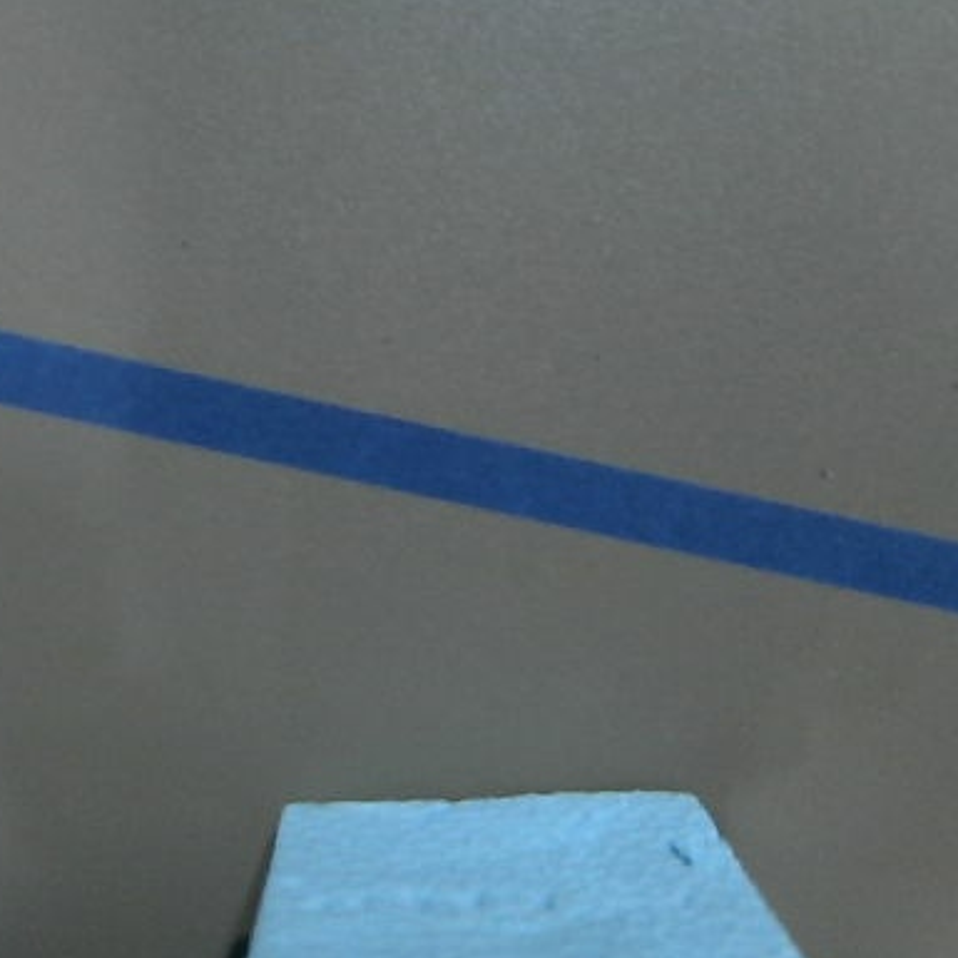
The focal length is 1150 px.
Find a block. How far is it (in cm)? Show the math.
Position in the image: (585, 877)
Edge pixels: (269, 878), (745, 878)
Size in pixels = 745 − 269 = 476 px
Actual size ≈ 5.8 cm
Depth = focal length × actual size / size in pixels = 1150 × 5.8 / 476 = 14.0 cm
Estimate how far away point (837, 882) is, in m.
0.17
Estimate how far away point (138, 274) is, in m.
0.16
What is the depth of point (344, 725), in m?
0.17
